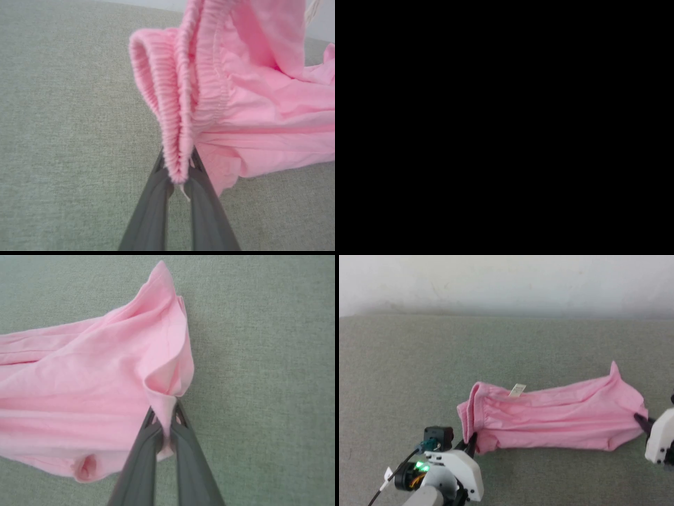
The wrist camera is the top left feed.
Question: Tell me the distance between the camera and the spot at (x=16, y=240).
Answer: It's about 4.4 in away.

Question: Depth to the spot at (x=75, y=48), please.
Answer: 8.1 in or so.

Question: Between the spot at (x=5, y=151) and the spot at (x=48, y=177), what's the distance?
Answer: Around 1.6 in.

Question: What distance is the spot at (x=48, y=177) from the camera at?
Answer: 5.2 in from the camera.

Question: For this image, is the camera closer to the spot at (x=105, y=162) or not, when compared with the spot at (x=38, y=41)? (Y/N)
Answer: Y

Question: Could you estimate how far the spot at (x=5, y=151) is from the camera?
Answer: 5.4 in, roughly.

